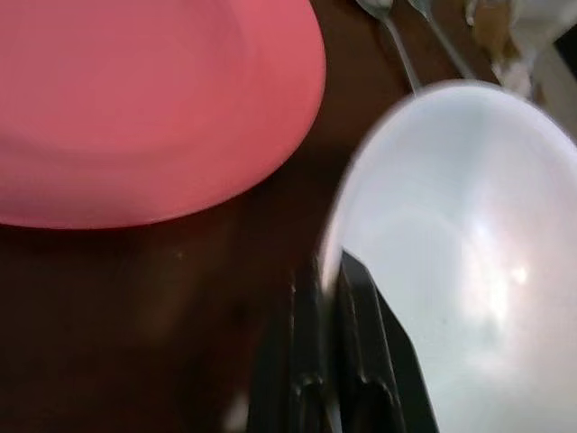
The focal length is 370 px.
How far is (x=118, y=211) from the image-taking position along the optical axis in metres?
0.12

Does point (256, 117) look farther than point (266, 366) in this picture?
Yes

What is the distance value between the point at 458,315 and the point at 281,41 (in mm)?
155

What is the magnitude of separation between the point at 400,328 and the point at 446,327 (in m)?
0.08

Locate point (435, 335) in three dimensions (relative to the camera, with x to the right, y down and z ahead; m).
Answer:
(0.055, 0.046, 0.141)

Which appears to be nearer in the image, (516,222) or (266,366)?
(266,366)

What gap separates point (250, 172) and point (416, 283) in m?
0.08

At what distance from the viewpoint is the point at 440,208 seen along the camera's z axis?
0.15 metres

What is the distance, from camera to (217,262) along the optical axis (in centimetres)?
14.4

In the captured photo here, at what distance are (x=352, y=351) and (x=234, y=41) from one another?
169 millimetres

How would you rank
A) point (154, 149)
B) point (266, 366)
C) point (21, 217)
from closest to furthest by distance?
1. point (266, 366)
2. point (21, 217)
3. point (154, 149)

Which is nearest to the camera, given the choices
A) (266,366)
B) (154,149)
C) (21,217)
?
(266,366)

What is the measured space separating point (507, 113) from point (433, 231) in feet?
0.17

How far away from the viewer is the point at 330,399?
0.07 m

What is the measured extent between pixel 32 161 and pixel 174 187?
1.76 inches

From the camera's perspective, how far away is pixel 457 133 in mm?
135

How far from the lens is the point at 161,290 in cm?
13.2

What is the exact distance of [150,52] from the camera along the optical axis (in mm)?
164

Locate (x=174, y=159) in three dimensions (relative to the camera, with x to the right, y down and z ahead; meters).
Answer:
(-0.045, -0.021, 0.141)

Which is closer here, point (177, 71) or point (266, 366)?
point (266, 366)

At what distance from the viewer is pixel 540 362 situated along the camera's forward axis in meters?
0.14

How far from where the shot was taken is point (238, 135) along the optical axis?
0.524 feet

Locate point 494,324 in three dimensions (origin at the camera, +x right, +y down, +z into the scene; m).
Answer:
(0.083, 0.045, 0.150)
